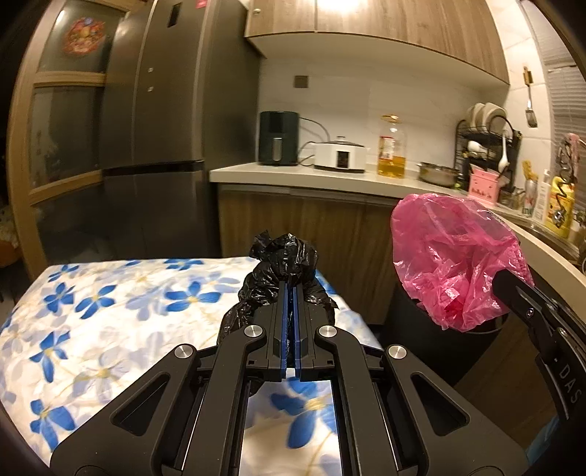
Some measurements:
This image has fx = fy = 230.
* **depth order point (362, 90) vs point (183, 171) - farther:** Point (362, 90)
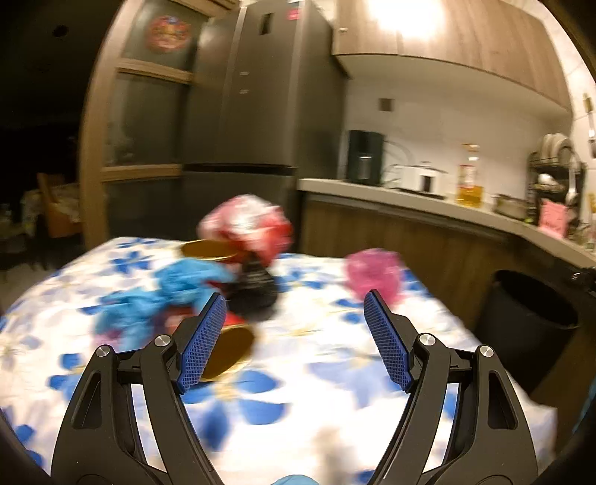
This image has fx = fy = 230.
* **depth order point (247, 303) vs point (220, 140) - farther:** Point (220, 140)
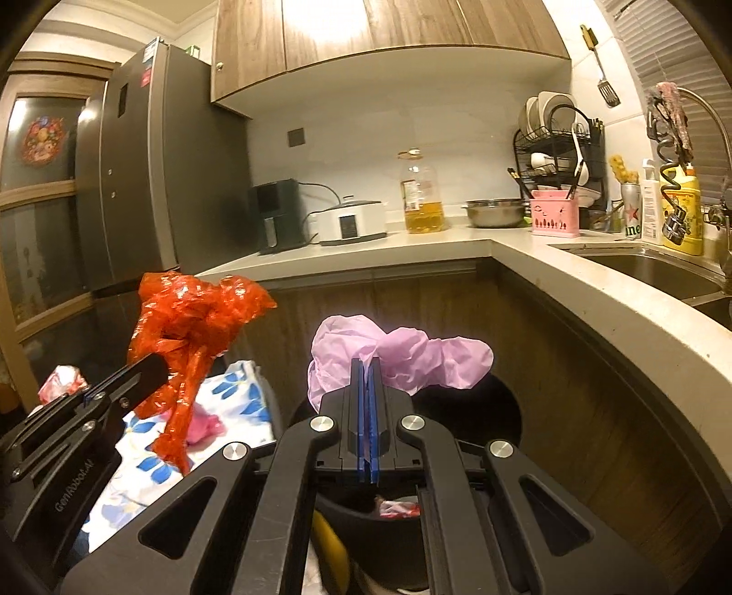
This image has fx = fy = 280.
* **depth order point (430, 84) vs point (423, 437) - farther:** Point (430, 84)
